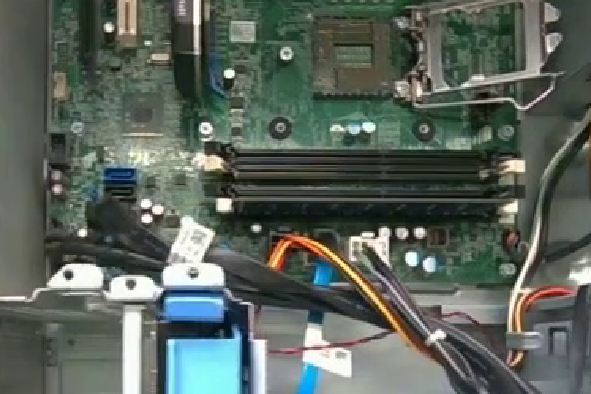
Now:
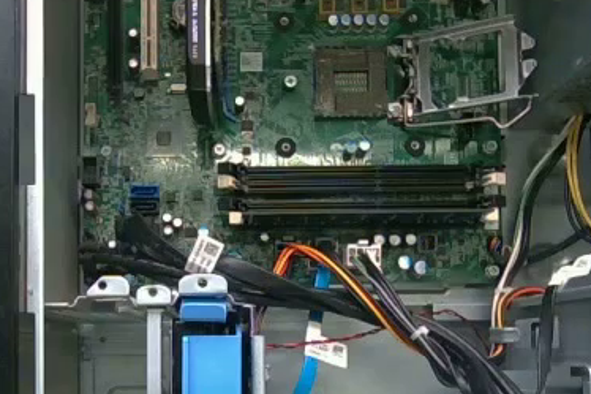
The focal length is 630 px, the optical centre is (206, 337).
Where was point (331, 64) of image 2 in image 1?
[331, 35]
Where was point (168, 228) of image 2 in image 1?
[147, 216]
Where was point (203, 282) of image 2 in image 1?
[194, 273]
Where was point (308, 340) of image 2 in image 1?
[308, 345]
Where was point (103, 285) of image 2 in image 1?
[69, 275]
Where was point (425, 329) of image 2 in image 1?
[442, 334]
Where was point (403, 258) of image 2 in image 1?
[411, 254]
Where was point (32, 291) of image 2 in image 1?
out of view
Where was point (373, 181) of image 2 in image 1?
[378, 167]
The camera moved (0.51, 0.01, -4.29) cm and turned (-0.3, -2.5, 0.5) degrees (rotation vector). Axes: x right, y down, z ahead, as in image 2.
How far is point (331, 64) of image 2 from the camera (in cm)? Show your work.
Same point in image 1: (331, 35)
Lens distortion: small
Corrected for the turn = (331, 35) rotated by (0.3, 2.5, -0.5) degrees = (357, 27)
Disparity in y = 27 - 64 = -37 px
Pixels from centre = 27 - 337 = -310 px
Depth = (focal length · move down - pixels from centre · move ahead) / disparity = (630 · 0.01 - (-310) · (-4.29)) / (-37) = (6.3 - 1329.9) / (-37) = -1323.6 / (-37) = 35.8 cm
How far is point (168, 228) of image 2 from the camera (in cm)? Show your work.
Same point in image 1: (147, 216)
Lens distortion: small
Corrected for the turn = (147, 216) rotated by (0.3, 2.5, -0.5) degrees = (174, 213)
Disparity in y = 213 - 228 = -15 px
Pixels from centre = 213 - 337 = -124 px
Depth = (focal length · move down - pixels from centre · move ahead) / disparity = (630 · 0.01 - (-124) · (-4.29)) / (-15) = (6.3 - 531.96) / (-15) = -525.66 / (-15) = 35.0 cm
